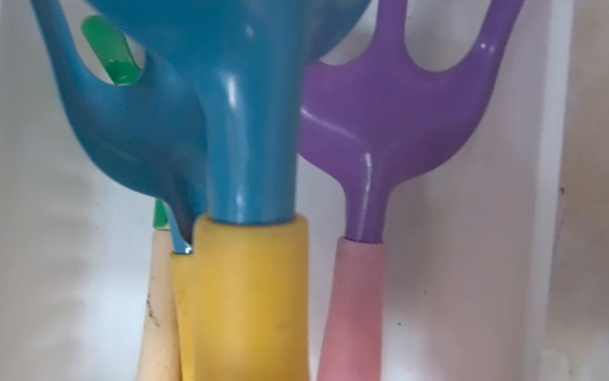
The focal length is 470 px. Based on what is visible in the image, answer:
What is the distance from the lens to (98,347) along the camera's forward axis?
183 mm

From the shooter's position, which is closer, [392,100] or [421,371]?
[392,100]

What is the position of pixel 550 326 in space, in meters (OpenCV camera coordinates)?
(0.097, 0.052, 0.198)

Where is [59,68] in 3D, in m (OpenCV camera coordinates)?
(-0.072, -0.033, 0.132)

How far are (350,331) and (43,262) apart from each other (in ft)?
0.373

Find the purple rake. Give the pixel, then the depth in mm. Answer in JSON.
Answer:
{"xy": [392, 102], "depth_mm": 156}

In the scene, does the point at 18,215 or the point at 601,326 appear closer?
the point at 18,215

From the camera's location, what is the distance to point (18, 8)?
14.0 centimetres

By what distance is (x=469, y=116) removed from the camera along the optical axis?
0.165 m

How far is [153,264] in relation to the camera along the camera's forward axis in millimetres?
170

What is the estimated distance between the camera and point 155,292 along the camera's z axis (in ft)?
0.546

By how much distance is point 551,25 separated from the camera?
5.42 inches

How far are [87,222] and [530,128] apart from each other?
0.519ft

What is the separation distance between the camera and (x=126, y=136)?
134mm

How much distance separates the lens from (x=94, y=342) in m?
0.183

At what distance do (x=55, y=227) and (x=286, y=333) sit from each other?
133 millimetres

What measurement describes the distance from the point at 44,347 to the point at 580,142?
0.732 feet
